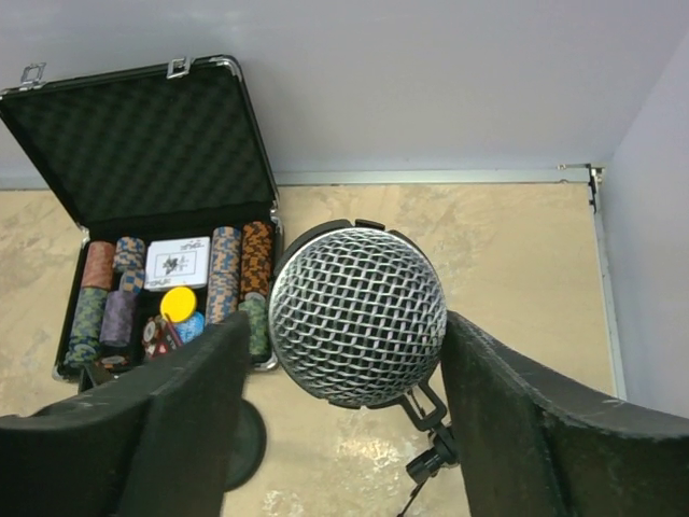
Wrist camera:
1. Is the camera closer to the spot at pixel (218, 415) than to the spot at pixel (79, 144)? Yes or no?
Yes
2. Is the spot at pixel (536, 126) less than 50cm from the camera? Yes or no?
No
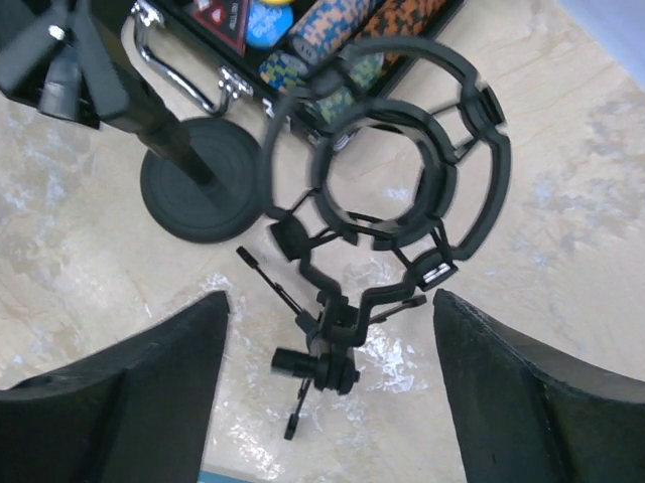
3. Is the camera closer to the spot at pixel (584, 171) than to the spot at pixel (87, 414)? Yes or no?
No
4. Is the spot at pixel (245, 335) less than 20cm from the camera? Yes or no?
No
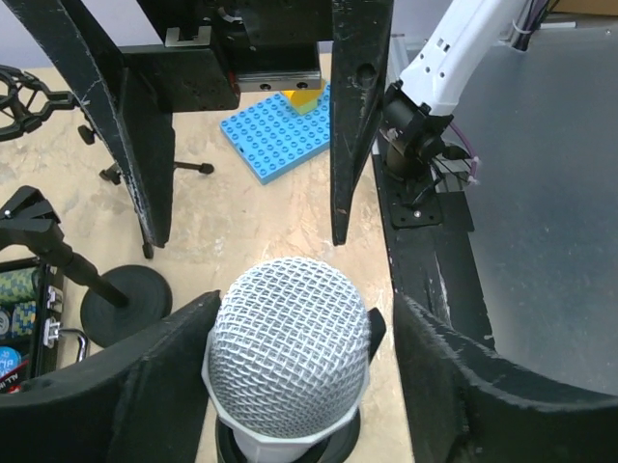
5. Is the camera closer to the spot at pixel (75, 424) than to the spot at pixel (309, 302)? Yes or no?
Yes
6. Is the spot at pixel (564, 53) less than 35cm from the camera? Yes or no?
No
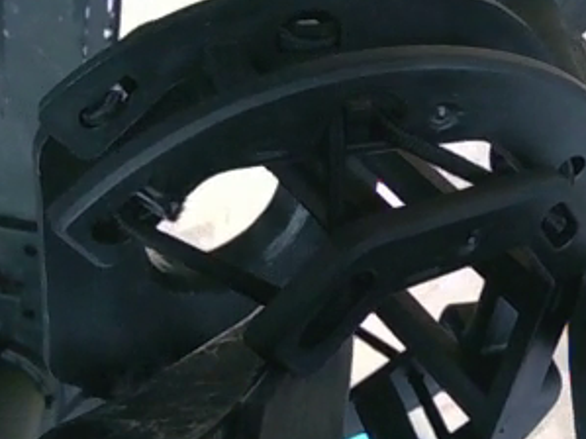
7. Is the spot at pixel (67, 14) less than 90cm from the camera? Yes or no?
Yes
